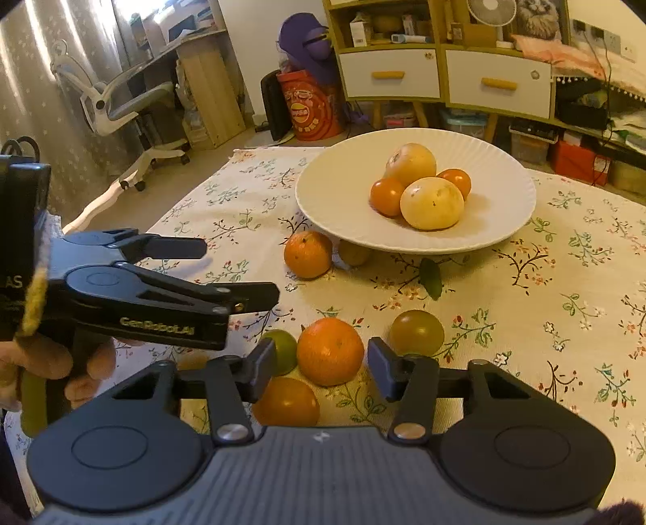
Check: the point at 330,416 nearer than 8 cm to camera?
No

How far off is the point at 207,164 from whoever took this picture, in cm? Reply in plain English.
In this image, the depth of the point at 207,164 is roughly 142.4 cm.

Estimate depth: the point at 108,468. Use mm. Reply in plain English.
The distance between the lens and the point at 108,468 is 35 mm.

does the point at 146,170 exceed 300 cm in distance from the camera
No

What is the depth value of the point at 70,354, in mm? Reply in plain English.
The depth of the point at 70,354 is 110 mm.

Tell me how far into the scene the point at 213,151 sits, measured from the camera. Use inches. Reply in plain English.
The point at 213,151 has a depth from the camera of 61.7 in.

